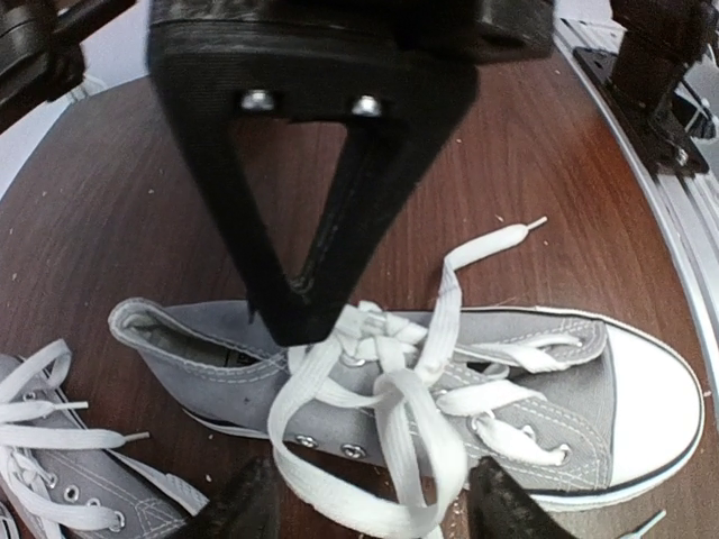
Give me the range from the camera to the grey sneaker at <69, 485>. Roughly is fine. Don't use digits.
five inches

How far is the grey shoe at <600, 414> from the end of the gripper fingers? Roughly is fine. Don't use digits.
three inches

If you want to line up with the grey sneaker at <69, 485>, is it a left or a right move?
left

